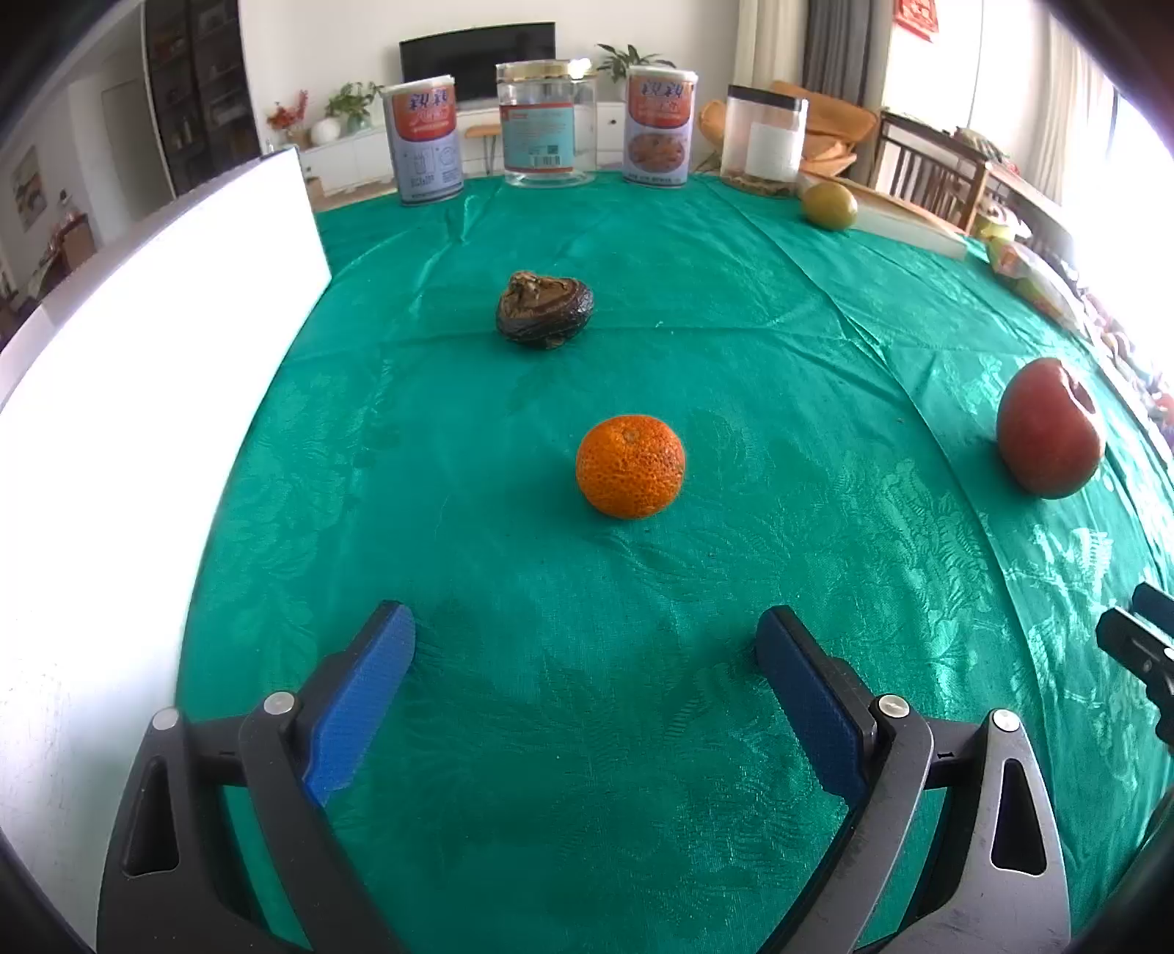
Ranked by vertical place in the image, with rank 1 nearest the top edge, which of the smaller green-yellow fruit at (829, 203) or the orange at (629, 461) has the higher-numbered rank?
the orange

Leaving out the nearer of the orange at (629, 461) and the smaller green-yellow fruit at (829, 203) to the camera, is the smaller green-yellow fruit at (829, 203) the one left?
yes

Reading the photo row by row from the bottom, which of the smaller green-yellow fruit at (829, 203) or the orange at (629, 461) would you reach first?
the orange

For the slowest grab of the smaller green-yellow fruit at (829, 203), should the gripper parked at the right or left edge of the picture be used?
left

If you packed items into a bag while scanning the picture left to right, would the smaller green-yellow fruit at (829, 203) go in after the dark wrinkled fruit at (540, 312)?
yes

